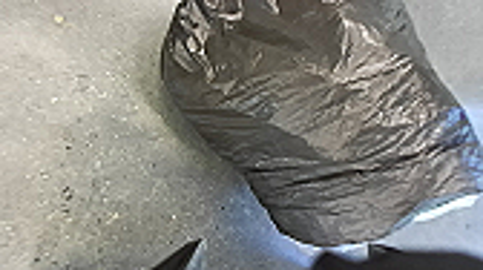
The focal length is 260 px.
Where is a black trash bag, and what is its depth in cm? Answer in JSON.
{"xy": [314, 99], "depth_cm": 21.8}
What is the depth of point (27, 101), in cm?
30.4
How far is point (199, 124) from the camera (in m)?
0.270
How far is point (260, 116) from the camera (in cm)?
23.1
